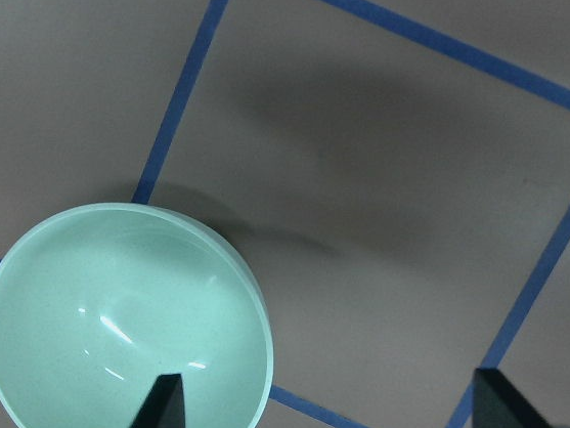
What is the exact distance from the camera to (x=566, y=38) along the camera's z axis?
0.819 ft

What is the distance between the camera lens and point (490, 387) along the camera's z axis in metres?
0.132

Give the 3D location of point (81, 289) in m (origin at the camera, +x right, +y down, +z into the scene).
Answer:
(-0.119, 0.044, 0.279)

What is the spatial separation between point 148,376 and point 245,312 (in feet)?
0.242

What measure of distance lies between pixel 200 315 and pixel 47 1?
204 millimetres

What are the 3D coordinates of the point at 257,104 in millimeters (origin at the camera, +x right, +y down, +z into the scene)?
(-16, -62, 271)

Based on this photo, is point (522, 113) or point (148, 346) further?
point (148, 346)

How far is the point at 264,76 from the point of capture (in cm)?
26.8

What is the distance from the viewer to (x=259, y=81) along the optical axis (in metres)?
0.269

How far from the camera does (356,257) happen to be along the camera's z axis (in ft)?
0.919

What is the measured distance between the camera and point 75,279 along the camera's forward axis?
27.4 centimetres

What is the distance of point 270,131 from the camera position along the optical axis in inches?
10.75

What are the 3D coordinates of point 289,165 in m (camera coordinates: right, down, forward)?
(0.002, -0.028, 0.275)

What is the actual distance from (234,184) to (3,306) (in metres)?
0.136

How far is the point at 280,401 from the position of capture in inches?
11.80

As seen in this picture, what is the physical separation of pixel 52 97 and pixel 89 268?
0.104 metres

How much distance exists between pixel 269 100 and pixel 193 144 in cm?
5.1

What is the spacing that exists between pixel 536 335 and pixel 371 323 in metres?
0.095

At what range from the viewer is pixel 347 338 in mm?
289

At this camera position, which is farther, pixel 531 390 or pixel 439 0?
pixel 531 390

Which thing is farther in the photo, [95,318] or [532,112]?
[95,318]
